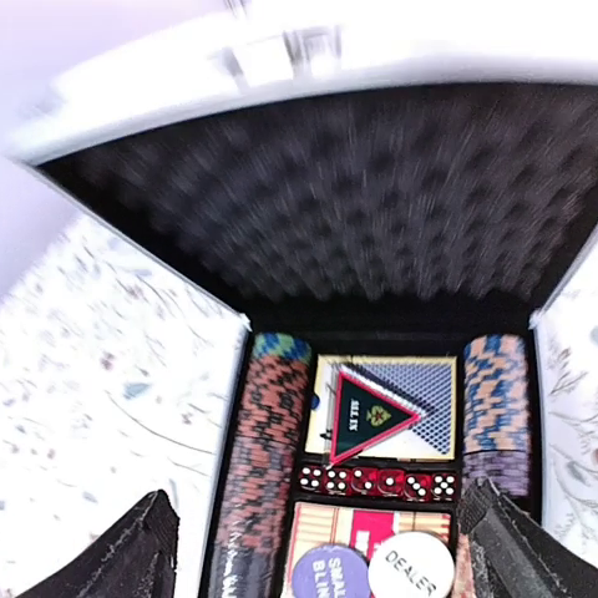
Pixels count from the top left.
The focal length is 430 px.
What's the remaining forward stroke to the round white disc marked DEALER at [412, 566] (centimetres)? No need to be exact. 5
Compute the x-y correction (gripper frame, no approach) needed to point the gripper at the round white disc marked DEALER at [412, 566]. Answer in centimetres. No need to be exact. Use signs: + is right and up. 5, -13
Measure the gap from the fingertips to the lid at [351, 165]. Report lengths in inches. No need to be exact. 4
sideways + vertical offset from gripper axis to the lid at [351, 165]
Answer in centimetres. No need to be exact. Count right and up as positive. 1, 7
